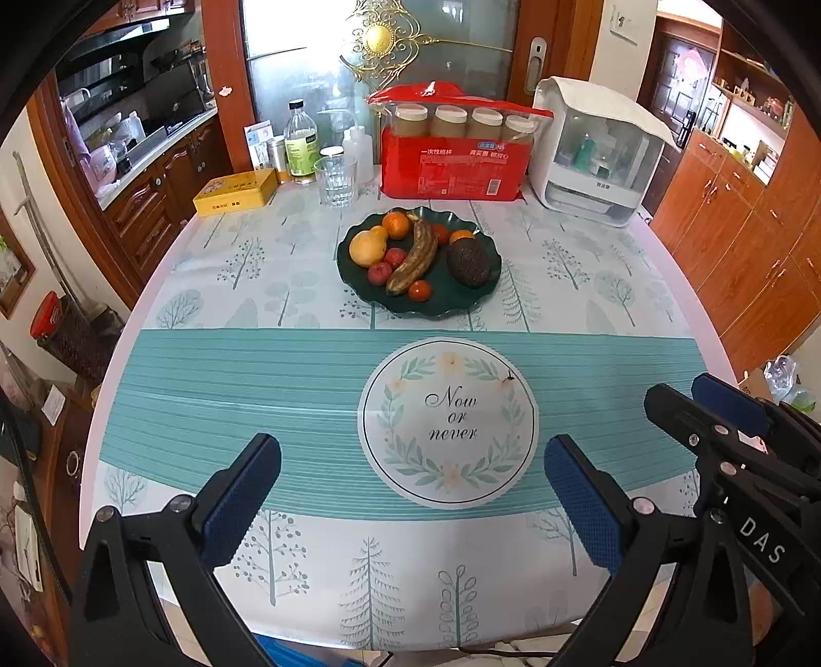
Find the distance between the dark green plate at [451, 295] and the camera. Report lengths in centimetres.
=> Roughly 43.2 cm.
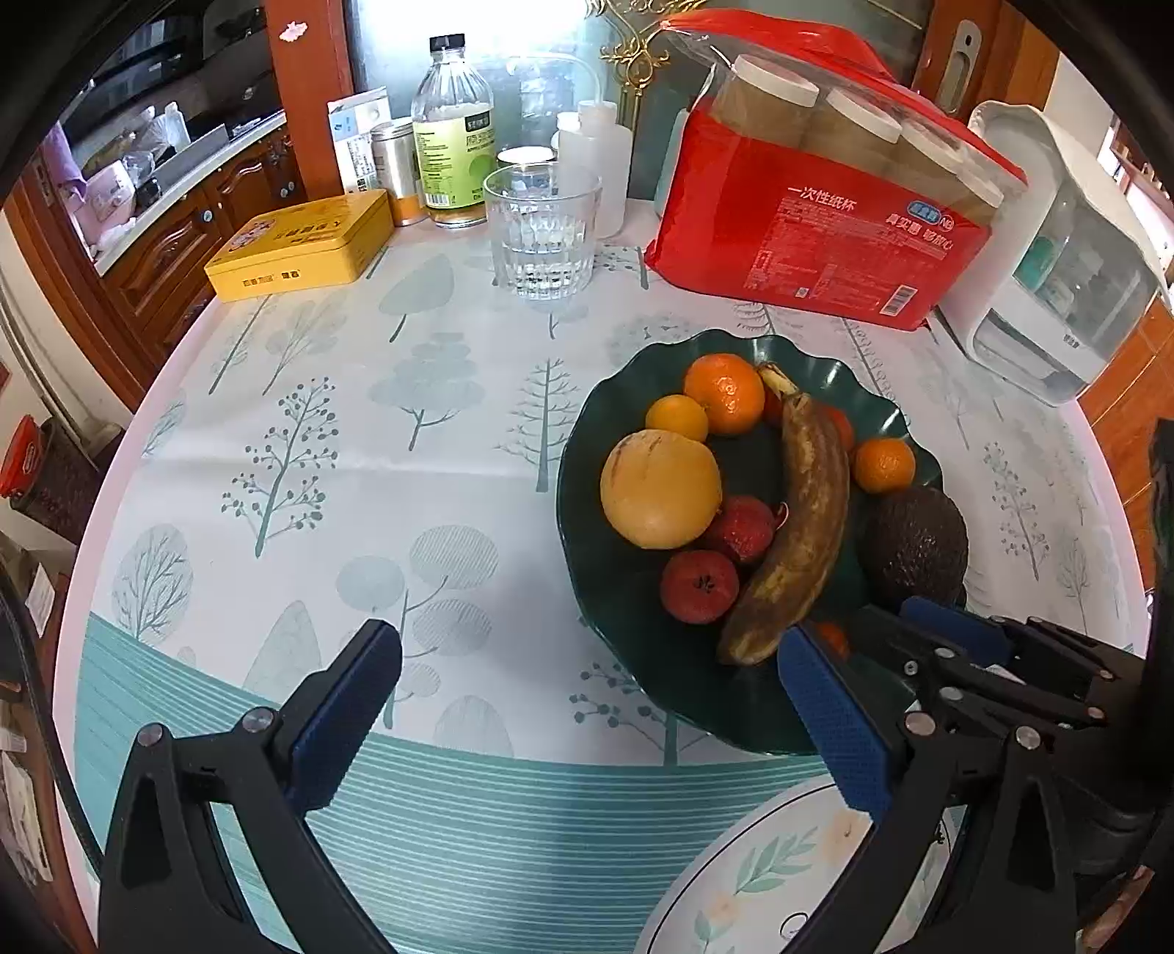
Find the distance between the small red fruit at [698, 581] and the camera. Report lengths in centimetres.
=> Roughly 18.4 cm.
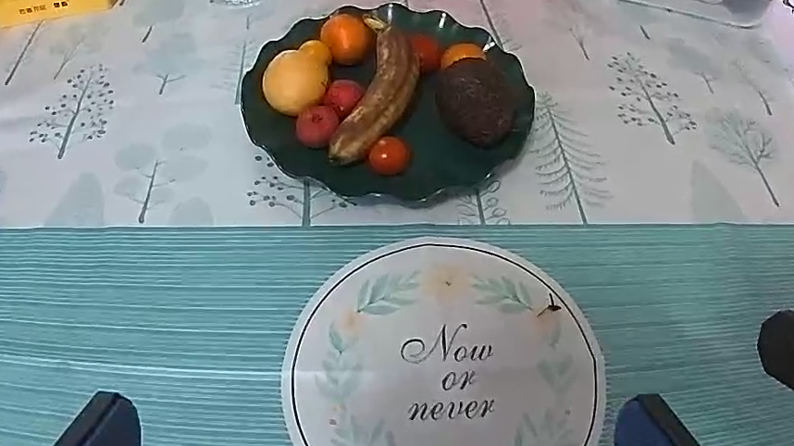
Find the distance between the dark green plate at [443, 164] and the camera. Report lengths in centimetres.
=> Roughly 43.7 cm.
